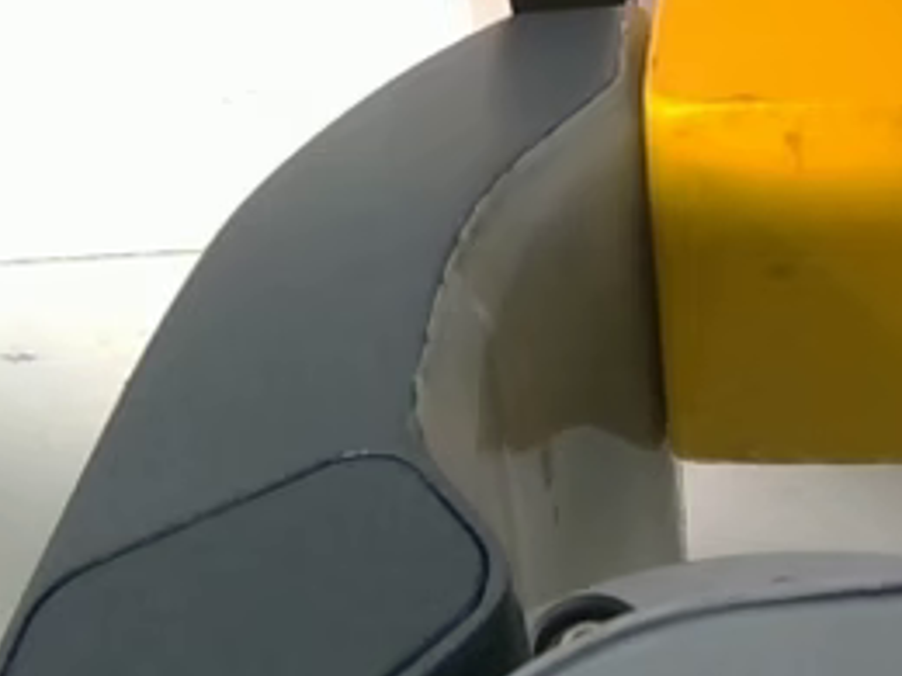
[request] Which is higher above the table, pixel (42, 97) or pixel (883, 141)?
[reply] pixel (883, 141)
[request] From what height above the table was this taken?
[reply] roughly 171 mm
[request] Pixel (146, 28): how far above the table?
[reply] roughly 0 mm
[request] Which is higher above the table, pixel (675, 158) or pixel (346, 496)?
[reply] pixel (346, 496)
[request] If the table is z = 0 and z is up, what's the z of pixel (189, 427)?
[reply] roughly 116 mm
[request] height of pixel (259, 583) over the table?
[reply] roughly 127 mm
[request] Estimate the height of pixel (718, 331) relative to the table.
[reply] roughly 82 mm
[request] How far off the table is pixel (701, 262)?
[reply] roughly 82 mm
